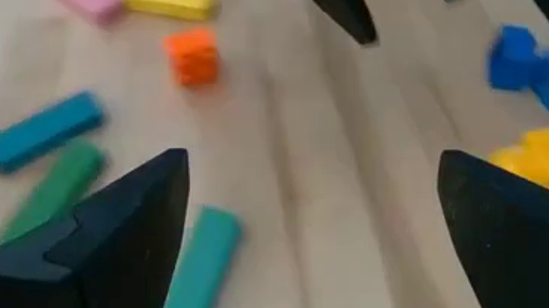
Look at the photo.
Prompt: Suppose the blue brick located at column 74, row 117 was accidentally set down in the green bar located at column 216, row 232's spot. To return it, should it go right or left in this view?
Response: Left

Prompt: In top-left-origin pixel coordinates, is the y of the small cube-shaped brick located at column 190, row 45 minus the y of the blue brick located at column 74, row 117 negative or positive?
Response: Negative

Prompt: With the camera turned upside down around its lens axis, which side of the small cube-shaped brick located at column 190, row 45 would the blue brick located at column 74, row 117 be on, left or right?
Response: Right

Prompt: If the items were listed from top to bottom as they appear in the image, would the green bar come before the small cube-shaped brick located at column 190, row 45?
Response: No

